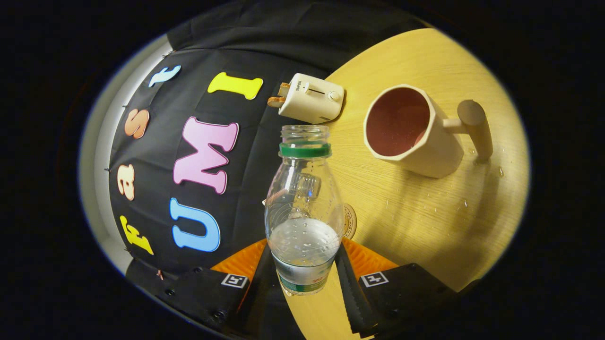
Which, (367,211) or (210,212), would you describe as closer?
(367,211)

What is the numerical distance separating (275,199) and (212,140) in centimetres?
69.0

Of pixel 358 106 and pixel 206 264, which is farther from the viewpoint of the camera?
pixel 206 264

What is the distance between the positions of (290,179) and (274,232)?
45 millimetres

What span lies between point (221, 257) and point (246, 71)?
1201 millimetres

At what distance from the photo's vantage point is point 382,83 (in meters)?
0.28

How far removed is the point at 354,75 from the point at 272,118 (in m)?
0.44

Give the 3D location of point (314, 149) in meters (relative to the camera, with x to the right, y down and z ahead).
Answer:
(0.005, -0.017, 0.087)

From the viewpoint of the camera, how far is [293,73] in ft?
2.35

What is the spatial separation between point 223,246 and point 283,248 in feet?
2.54

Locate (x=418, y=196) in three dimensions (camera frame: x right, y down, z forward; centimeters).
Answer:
(16.3, 3.3, 18.0)

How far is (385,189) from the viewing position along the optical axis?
0.838 ft

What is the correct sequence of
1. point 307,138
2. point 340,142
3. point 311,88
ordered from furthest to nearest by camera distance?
point 340,142, point 311,88, point 307,138

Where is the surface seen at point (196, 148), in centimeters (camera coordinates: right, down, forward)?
(-51.5, -14.7, 58.4)

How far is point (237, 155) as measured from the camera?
65.1 cm

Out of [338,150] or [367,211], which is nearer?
[367,211]

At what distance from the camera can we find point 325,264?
0.10 metres

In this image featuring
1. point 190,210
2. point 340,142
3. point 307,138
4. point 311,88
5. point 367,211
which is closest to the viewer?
point 307,138

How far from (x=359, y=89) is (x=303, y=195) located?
1.541 ft

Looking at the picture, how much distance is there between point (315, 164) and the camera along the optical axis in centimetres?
9.0

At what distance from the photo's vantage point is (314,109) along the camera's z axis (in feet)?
1.40

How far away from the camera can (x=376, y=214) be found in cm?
25.7

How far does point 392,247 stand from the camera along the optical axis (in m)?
0.19
